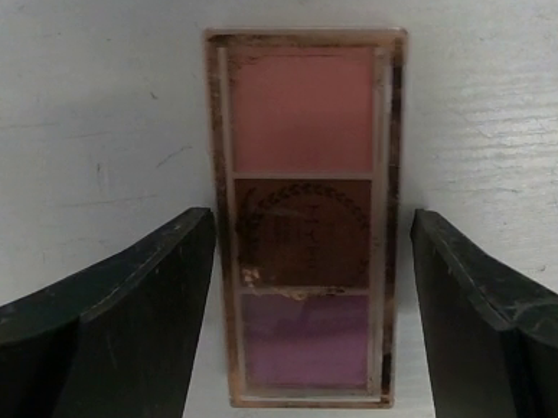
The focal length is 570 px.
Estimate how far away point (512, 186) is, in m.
0.15
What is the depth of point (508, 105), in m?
0.14
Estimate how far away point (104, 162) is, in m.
0.15
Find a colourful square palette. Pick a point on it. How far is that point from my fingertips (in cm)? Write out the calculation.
Where the fingertips would meet: at (312, 223), depth ≈ 14.9 cm
Colourful square palette: at (303, 103), depth ≈ 14.1 cm
Ahead = object depth − fingertip depth = 14.1 − 14.9 = -0.8 cm
Right of the fingertips ≈ -0.2 cm
Down from the fingertips ≈ -3.1 cm
Straight-line distance = √(ahead² + right² + down²) = √((-0.8)² + (-0.2)² + (-3.1)²) = 3.2 cm
